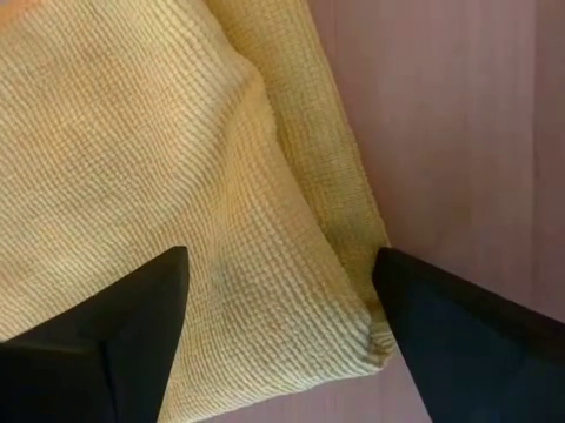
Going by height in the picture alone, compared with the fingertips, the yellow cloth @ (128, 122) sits higher.
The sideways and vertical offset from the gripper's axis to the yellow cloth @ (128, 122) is 0.047 m to the left and 0.040 m up.
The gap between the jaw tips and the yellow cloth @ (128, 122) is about 0.068 m.
